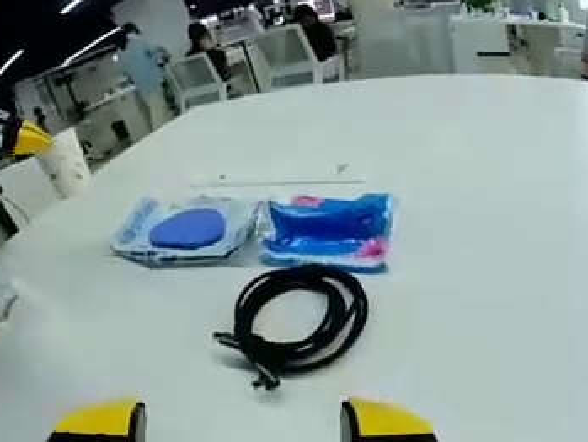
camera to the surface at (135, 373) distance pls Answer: 25.9 centimetres
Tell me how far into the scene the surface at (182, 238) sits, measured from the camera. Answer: 40.6 centimetres
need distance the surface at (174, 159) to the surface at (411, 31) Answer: 120.4 centimetres
